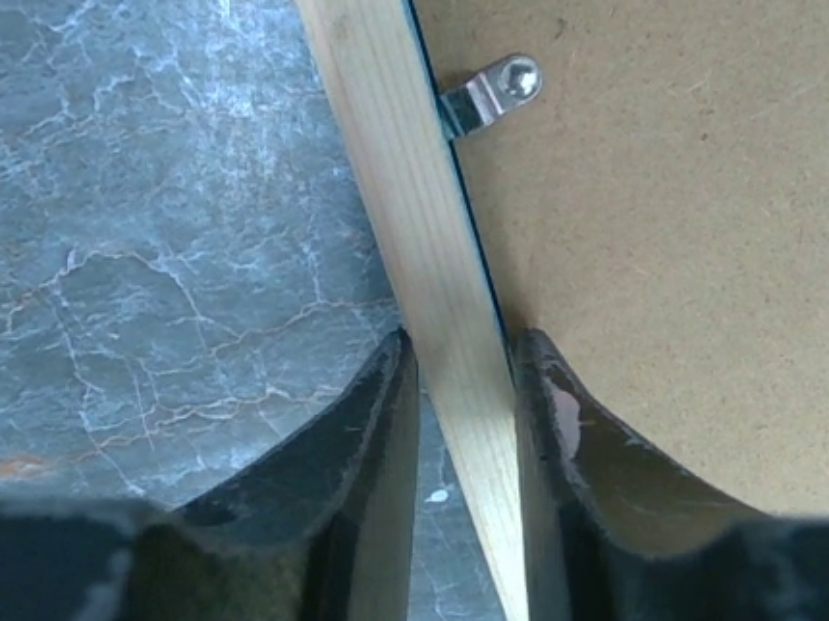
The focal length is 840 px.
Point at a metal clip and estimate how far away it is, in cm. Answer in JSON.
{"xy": [508, 81], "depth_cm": 13.8}
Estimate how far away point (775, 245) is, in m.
0.16
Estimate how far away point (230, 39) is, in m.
0.14
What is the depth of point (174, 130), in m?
0.14
